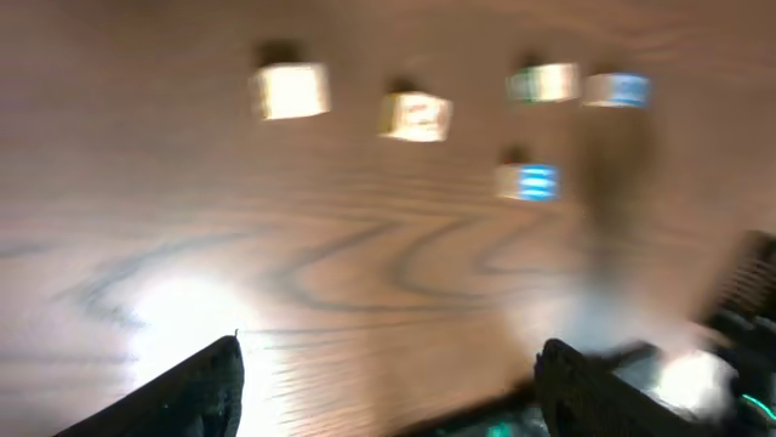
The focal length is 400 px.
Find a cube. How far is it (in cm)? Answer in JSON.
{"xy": [416, 113], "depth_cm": 27.9}
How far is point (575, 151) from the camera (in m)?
0.420
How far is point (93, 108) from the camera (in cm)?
21.2
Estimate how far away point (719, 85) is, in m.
0.554
